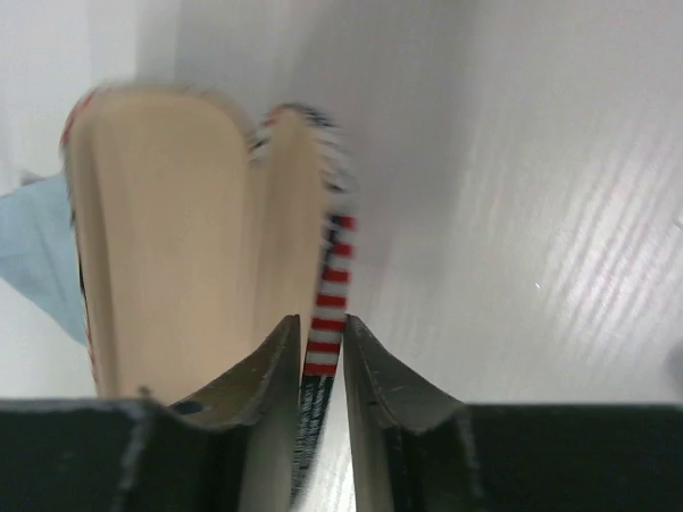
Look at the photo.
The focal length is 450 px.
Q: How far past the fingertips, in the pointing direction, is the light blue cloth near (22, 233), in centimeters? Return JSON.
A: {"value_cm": 8.5}
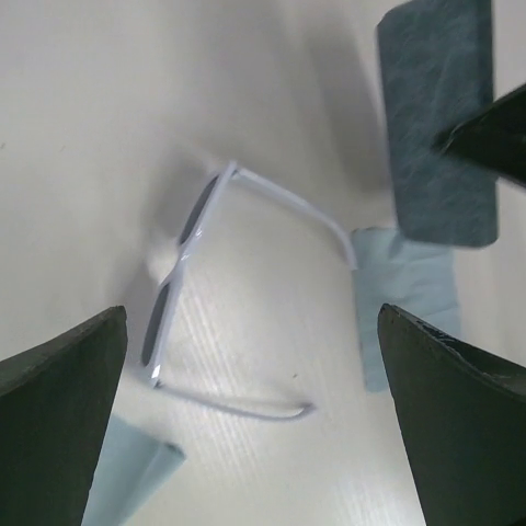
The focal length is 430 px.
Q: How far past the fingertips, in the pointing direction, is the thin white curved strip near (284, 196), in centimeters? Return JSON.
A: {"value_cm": 16.9}
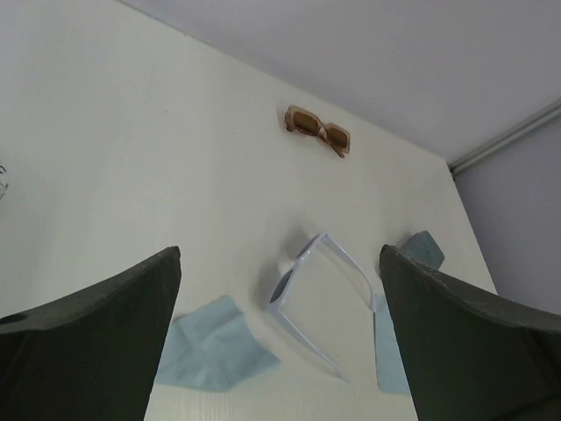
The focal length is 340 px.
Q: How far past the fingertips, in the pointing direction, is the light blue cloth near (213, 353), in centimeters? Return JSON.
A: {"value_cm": 2.8}
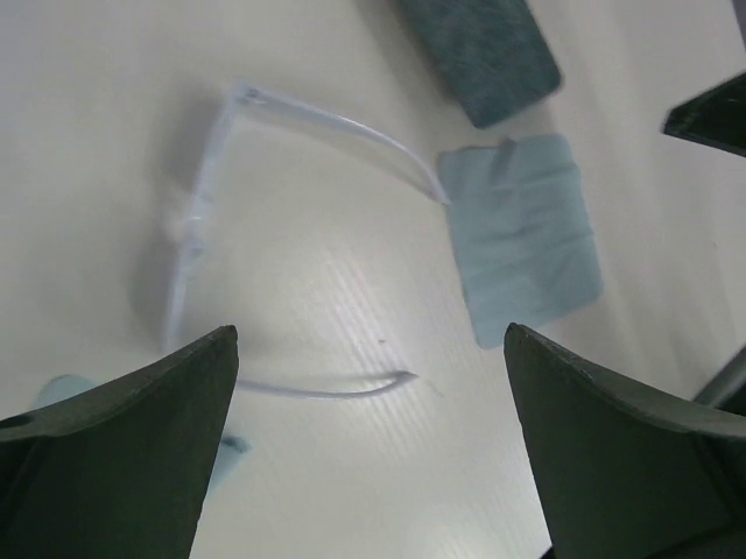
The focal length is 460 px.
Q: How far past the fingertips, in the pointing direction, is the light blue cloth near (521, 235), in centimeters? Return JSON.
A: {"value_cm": 15.5}
